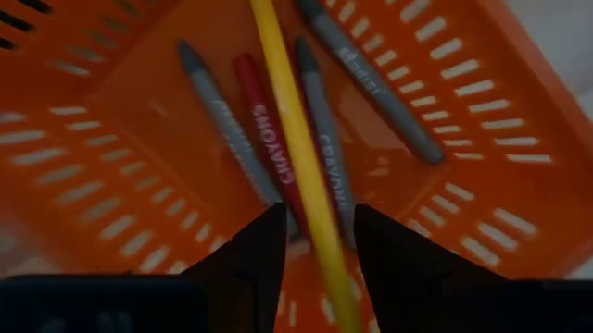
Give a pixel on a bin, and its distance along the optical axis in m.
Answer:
(482, 120), 0.094 m

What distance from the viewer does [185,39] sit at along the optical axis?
0.111 m

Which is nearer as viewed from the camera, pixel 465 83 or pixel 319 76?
pixel 465 83

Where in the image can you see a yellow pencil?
(296,158)

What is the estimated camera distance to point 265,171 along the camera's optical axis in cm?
11.8

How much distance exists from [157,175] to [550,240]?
129 mm

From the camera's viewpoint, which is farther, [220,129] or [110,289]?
[220,129]

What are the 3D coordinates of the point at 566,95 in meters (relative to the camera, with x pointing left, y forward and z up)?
(-0.065, 0.072, 0.018)

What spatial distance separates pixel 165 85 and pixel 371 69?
0.079m

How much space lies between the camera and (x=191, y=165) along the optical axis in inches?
4.65

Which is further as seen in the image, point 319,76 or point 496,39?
point 319,76

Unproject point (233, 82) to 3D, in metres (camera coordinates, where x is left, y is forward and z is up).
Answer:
(0.025, 0.116, 0.033)

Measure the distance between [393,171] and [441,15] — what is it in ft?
0.211

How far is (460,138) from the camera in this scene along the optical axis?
109mm

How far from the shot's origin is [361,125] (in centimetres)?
12.3

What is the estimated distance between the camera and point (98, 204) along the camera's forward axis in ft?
0.281

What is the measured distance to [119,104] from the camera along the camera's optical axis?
0.368ft

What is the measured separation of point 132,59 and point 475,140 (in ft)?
0.416

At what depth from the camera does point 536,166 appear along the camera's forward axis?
9.0 centimetres
